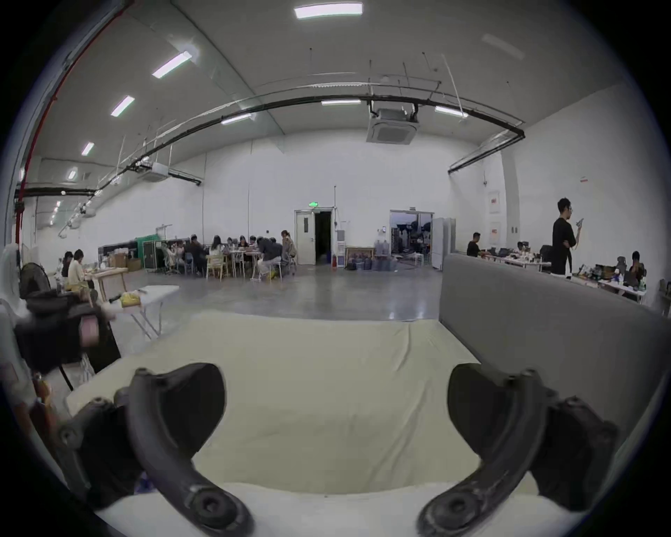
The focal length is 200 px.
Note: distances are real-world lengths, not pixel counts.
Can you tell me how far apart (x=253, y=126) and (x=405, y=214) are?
255.16 inches

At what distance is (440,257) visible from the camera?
238.41 inches

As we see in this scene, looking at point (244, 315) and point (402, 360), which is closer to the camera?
point (402, 360)

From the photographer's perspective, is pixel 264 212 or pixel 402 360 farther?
pixel 264 212

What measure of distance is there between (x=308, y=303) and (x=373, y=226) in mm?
4480

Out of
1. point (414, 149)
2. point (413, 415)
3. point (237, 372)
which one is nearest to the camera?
point (413, 415)

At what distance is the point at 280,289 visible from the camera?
417.6cm

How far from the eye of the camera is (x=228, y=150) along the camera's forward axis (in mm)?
6716

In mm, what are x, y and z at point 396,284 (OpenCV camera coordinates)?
(1500, 375, 4706)

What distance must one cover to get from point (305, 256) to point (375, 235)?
2.69 m

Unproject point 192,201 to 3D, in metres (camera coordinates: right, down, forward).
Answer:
(-6.544, -3.063, 7.197)

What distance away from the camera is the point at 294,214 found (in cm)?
703.3

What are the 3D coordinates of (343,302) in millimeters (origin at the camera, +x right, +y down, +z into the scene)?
(137, 597, 3434)

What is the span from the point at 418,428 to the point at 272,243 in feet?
16.20

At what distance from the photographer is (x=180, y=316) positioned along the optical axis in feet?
7.92

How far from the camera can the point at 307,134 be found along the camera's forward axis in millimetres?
6460

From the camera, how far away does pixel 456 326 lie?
1074mm

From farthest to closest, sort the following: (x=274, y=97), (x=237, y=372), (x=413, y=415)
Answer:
(x=274, y=97)
(x=237, y=372)
(x=413, y=415)

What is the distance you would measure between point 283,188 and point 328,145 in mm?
2353

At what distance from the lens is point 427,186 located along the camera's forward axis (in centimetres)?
647.0

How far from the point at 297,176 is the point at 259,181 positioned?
1536mm

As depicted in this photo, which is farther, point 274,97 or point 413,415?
point 274,97

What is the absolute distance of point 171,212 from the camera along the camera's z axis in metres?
7.36
